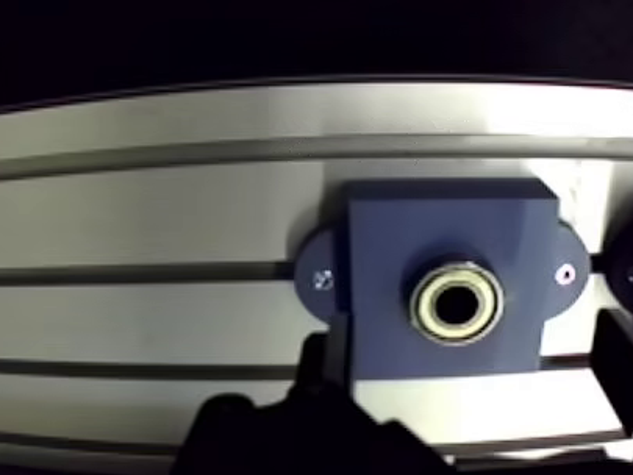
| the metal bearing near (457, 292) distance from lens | 21.8 centimeters |
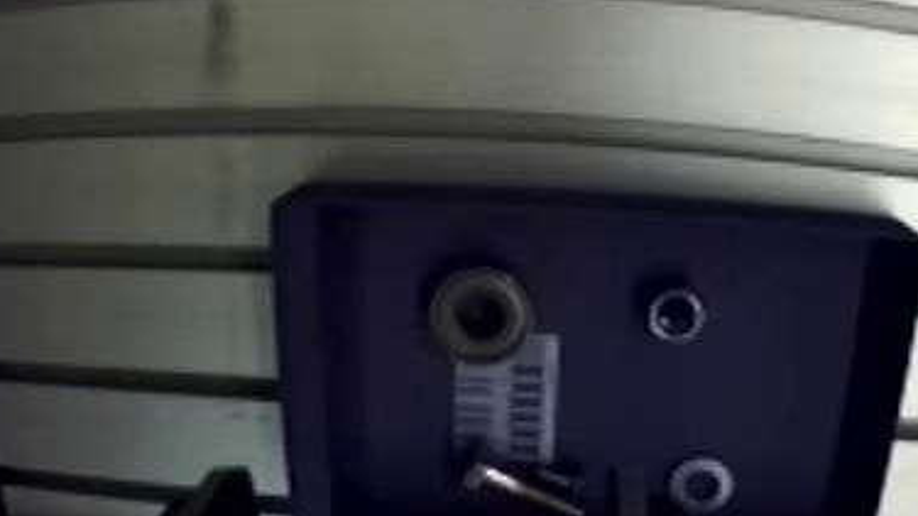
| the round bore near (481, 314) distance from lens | 31.5 centimeters |
